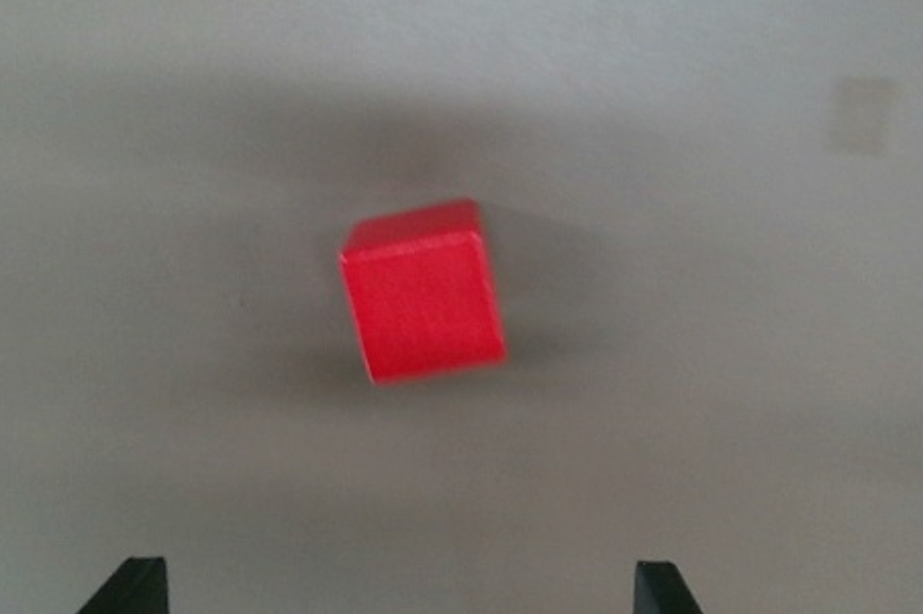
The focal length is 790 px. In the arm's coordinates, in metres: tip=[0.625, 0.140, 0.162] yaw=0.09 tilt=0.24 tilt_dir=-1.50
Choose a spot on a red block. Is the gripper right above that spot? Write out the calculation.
Red block: at (417, 276)
Going straight down, the gripper lands at: (425, 349)
Error right in the image ≈ -0.003 m
Error up in the image ≈ 0.027 m
Image right, in the arm's axes = (cos(yaw), sin(yaw)) = (cos(0.09), sin(0.09)) = (0.996, 0.090)
Image up, in the arm's axes = (-sin(yaw), cos(yaw)) = (-0.090, 0.996)
Move = error right * image right + error up * image up = -0.003 * (0.996, 0.090) + 0.027 * (-0.090, 0.996) = (-0.005, 0.027) m
Target = tip + move = (0.625, 0.140) + (-0.005, 0.027) = (0.620, 0.167) m
Length of the move = sqrt((-0.005)^2 + 0.027^2) = 0.027 m
Lined up (within 0.02 m)? 0.027 >= 0.02, so no
